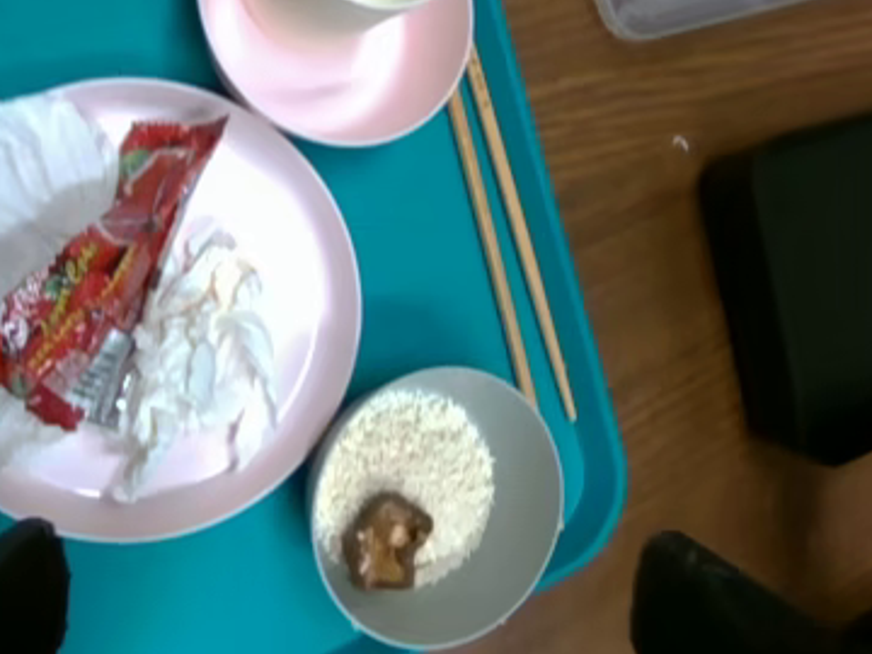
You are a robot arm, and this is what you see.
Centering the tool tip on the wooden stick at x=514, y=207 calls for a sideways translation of 82 mm right.
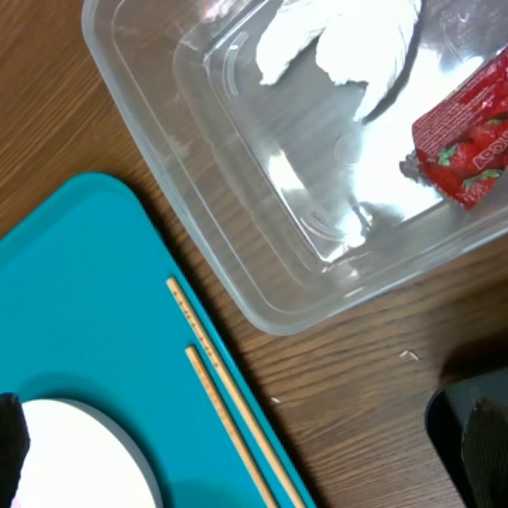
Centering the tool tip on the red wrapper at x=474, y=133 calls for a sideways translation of 109 mm right.
